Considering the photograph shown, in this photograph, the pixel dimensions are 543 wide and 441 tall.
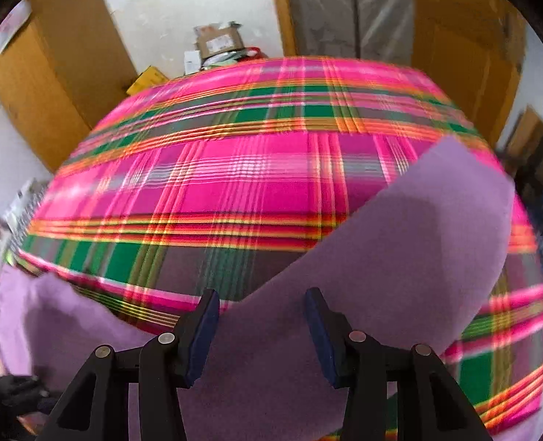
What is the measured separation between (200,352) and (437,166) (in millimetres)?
228

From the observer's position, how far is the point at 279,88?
297 millimetres

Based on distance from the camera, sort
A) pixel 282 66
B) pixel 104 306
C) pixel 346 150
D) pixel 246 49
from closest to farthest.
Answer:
pixel 104 306 < pixel 346 150 < pixel 282 66 < pixel 246 49

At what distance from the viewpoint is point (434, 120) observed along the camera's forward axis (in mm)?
217

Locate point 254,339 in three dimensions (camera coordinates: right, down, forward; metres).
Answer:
(-0.009, 0.065, 0.111)

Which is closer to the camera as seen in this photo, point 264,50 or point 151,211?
point 151,211

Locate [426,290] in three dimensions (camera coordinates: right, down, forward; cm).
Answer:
(9.5, 4.1, 10.9)

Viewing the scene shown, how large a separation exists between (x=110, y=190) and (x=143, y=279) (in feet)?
0.49

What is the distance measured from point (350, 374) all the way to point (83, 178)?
0.41 m

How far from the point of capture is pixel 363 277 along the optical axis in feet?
0.40

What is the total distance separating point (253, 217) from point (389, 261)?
0.328 ft

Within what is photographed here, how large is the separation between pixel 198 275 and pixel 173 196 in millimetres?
88

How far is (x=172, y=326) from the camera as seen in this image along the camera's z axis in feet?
0.42

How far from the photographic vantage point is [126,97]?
103.3 centimetres

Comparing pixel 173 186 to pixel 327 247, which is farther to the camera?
pixel 173 186

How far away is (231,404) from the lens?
9.2cm

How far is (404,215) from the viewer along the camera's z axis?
0.461ft

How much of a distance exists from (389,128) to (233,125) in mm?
177

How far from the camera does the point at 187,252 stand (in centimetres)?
15.9

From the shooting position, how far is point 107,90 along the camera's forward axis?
34.15 inches

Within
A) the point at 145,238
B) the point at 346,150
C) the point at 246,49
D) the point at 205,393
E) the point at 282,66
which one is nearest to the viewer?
the point at 205,393

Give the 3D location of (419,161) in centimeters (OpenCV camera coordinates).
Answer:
(13.6, -5.7, 17.1)

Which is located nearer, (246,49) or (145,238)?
(145,238)
